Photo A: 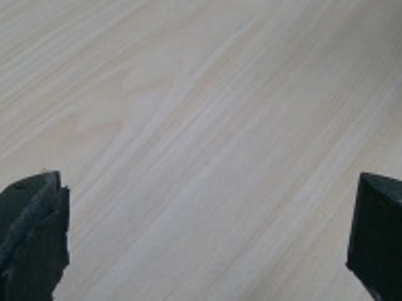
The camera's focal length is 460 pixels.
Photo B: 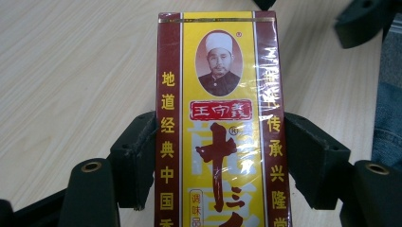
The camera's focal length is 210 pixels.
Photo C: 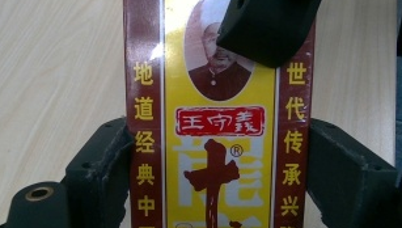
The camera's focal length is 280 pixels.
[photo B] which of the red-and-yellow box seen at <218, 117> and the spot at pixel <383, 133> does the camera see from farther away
the spot at pixel <383, 133>
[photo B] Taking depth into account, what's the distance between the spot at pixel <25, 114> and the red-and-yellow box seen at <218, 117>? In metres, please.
0.198 m
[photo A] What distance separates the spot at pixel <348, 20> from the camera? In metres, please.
0.276 m
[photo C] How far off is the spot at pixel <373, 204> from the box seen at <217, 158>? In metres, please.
0.040 m
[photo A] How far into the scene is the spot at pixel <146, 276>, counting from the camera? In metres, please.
0.174 m
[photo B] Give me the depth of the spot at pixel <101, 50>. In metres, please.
0.219 m
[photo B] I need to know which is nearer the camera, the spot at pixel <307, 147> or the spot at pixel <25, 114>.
the spot at pixel <307, 147>
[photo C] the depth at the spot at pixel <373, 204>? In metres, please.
0.067 m
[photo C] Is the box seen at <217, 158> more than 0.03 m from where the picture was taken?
yes
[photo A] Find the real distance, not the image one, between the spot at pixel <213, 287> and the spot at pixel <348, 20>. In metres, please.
0.183 m
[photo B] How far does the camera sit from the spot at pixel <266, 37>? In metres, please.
0.086 m
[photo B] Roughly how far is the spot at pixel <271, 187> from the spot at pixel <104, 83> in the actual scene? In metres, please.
0.177 m
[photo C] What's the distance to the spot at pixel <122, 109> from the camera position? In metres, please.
0.195 m
